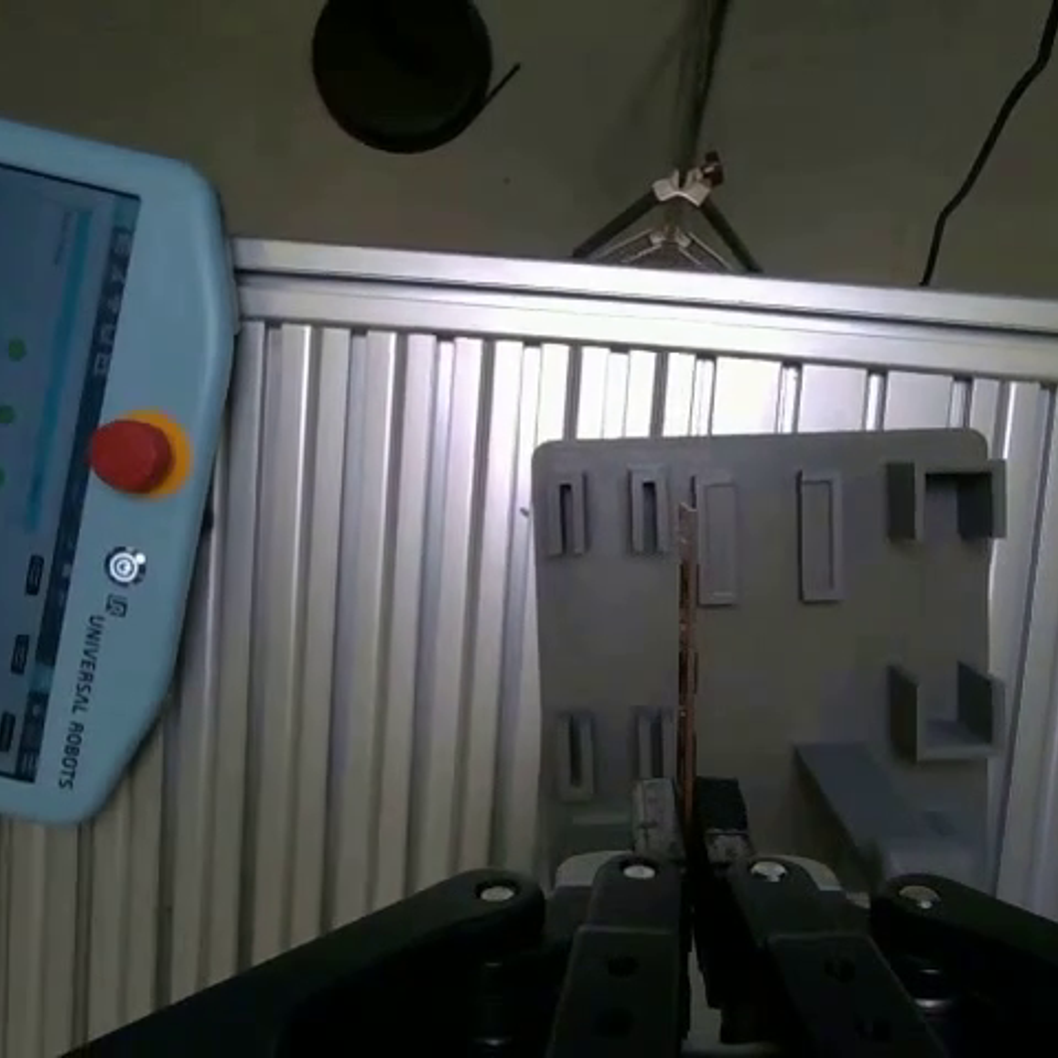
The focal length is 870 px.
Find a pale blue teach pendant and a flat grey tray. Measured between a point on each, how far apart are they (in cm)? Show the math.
Pale blue teach pendant: at (14, 441), depth ≈ 37.1 cm
Flat grey tray: at (829, 664), depth ≈ 39.9 cm
Offset in the image plane ≈ 37.1 cm
Depth offset = 39.9 - 37.1 = 2.8 cm
Distance = √(offset in the image plane² + depth offset²) = √(37.1² + 2.8²) = 37.2 cm
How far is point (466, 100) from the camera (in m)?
1.169
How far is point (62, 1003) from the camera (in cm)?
42.3
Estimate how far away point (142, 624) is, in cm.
37.3
